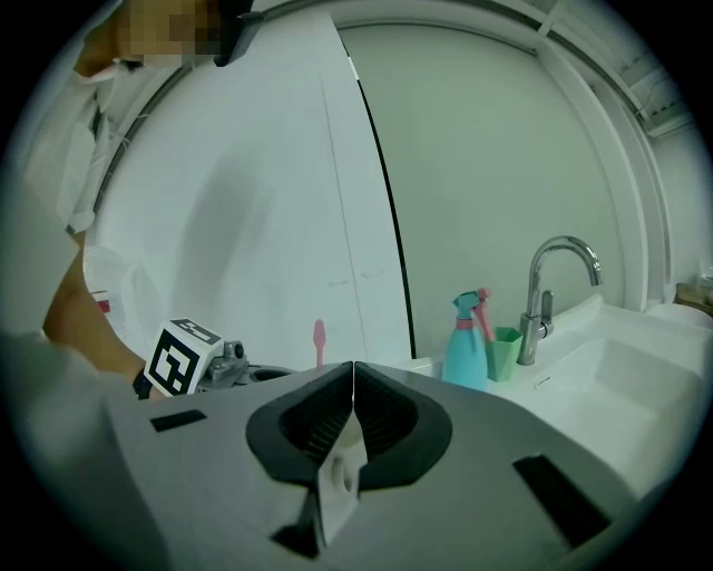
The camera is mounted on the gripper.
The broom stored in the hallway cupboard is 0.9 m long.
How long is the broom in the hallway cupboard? The broom is 0.9 m long.
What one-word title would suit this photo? Washstand
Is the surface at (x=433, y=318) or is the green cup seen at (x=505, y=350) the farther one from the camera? surface at (x=433, y=318)
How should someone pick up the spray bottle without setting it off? By its body, avoiding the trigger.
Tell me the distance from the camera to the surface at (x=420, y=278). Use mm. 454
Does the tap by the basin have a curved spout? Yes, its spout arches over in a curve.
